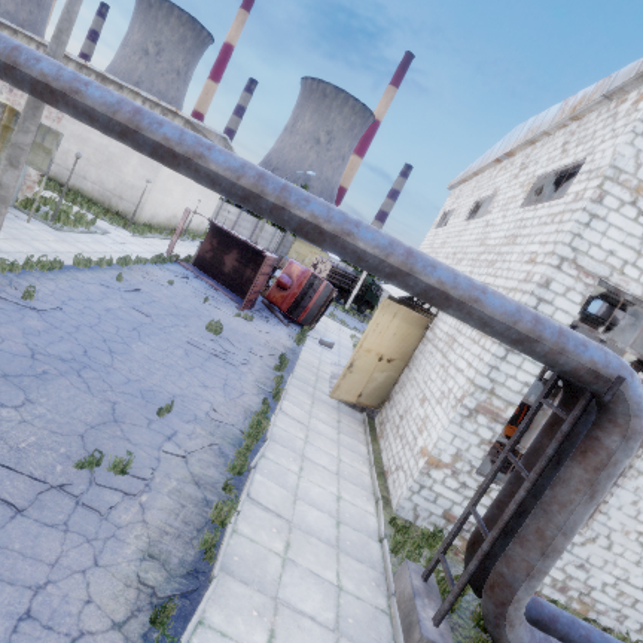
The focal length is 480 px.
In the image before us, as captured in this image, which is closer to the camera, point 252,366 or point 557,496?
point 557,496

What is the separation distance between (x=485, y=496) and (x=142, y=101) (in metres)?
31.0

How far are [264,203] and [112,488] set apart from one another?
16.4 ft

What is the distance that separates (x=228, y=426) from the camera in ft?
37.2

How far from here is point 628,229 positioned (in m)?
10.5

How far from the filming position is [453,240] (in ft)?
68.9

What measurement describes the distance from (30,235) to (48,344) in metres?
9.47

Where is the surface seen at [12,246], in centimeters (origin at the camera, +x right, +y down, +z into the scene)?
(-1048, -254, 1543)

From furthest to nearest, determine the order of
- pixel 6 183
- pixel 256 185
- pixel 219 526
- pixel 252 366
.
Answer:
1. pixel 252 366
2. pixel 6 183
3. pixel 219 526
4. pixel 256 185

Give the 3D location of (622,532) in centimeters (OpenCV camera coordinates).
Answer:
(688, 485, 1144)

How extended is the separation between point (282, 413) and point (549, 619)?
7921mm

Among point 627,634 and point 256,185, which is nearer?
point 256,185

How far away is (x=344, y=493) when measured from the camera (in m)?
11.2

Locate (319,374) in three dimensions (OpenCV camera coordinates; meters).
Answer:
(-0.16, 2.24, 20.10)

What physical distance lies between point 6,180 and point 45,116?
40.8ft

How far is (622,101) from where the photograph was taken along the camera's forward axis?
37.3 ft

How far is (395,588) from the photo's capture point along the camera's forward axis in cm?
850

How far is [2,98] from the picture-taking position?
1779 centimetres

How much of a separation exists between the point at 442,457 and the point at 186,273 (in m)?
18.6

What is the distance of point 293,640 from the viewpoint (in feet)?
21.1

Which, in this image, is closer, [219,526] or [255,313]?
[219,526]

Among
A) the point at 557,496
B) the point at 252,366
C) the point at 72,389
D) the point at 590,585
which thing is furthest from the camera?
the point at 252,366

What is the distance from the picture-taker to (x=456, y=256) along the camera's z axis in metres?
18.9
